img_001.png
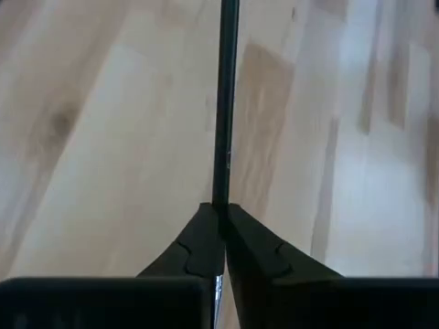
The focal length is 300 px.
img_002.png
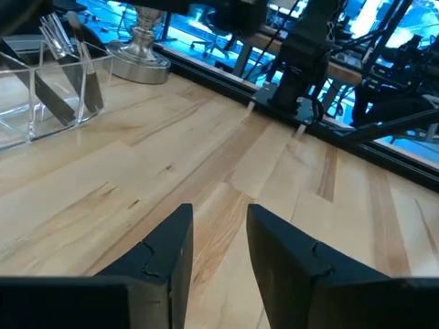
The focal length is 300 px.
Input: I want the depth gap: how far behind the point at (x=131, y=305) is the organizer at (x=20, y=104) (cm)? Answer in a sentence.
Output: I'd say 30.7 centimeters.
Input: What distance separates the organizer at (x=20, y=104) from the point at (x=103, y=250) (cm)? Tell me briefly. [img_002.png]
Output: Best guess: 24.2 centimeters.
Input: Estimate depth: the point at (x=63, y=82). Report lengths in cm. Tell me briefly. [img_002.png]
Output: Close to 34.0 centimeters.
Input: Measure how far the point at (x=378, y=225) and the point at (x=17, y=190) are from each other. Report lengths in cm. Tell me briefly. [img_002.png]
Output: About 40.7 centimeters apart.
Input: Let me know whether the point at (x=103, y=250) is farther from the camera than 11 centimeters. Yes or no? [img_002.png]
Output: Yes.
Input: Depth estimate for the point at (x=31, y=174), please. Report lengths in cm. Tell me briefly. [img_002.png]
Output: 25.6 centimeters, roughly.
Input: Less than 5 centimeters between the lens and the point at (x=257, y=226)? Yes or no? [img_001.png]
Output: No.
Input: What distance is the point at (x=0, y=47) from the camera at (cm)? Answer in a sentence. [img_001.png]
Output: Its depth is about 15.4 centimeters.
